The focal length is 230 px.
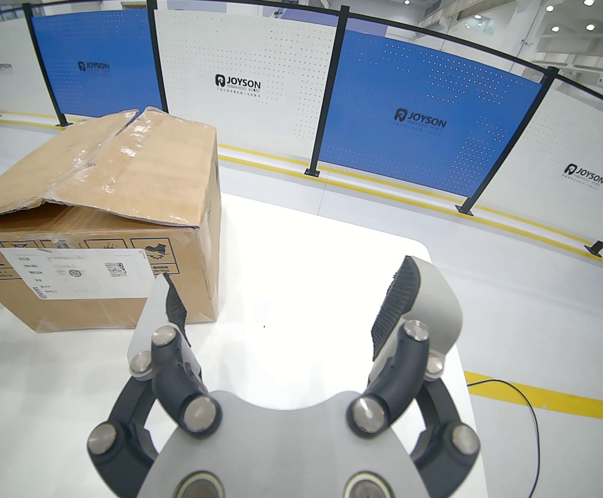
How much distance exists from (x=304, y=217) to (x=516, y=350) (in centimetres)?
132.5

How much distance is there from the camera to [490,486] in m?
0.646

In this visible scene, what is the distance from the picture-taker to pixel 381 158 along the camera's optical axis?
80.45 inches

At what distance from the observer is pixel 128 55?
5.990 ft

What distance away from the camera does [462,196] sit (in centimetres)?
212.3

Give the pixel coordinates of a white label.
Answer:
[75, 278]

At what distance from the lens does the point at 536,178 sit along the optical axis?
1807 millimetres

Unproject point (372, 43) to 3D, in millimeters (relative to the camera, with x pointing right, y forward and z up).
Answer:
(558, 1508, 1473)

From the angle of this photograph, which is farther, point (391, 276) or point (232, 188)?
point (232, 188)

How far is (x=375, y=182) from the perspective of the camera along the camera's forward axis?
2.213 m

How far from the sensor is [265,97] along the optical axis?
1896 millimetres

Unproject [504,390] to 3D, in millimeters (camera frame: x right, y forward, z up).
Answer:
(880, 892, -578)

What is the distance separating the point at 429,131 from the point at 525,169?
0.903 metres

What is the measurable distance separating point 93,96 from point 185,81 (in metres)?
1.090

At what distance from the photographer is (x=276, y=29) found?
1554 mm

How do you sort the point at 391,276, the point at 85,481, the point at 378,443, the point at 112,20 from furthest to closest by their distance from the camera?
the point at 112,20 → the point at 391,276 → the point at 85,481 → the point at 378,443

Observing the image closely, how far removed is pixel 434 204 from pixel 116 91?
3213 millimetres

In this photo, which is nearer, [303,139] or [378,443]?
[378,443]
